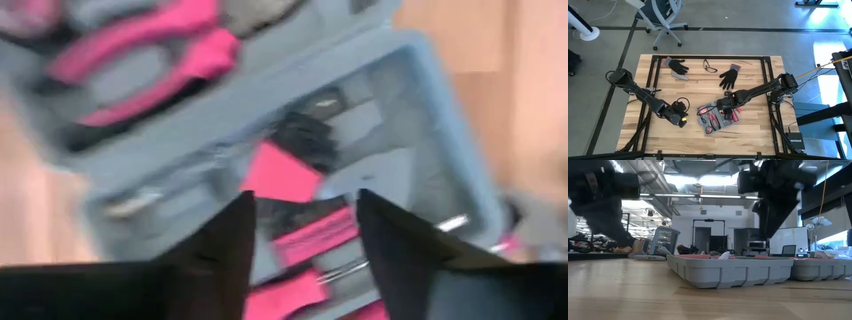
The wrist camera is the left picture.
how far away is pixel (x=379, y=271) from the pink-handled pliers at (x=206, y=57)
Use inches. 4.9 in
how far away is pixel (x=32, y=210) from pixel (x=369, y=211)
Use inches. 7.8 in
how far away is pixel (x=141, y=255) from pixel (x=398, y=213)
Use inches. 6.1 in
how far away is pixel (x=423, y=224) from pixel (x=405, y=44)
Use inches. 4.5 in
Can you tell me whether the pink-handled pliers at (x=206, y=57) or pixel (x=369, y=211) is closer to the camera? pixel (x=369, y=211)
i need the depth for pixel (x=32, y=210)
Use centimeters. 17.3 cm
